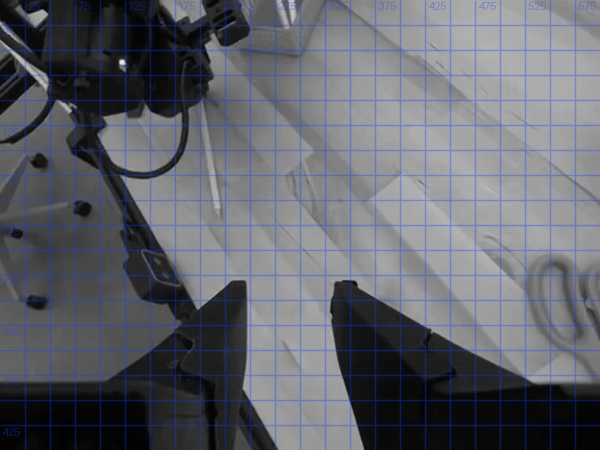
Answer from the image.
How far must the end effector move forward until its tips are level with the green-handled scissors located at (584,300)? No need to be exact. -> 17 cm
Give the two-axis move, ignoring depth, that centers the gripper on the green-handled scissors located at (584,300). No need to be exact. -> 24 cm to the right, 10 cm down
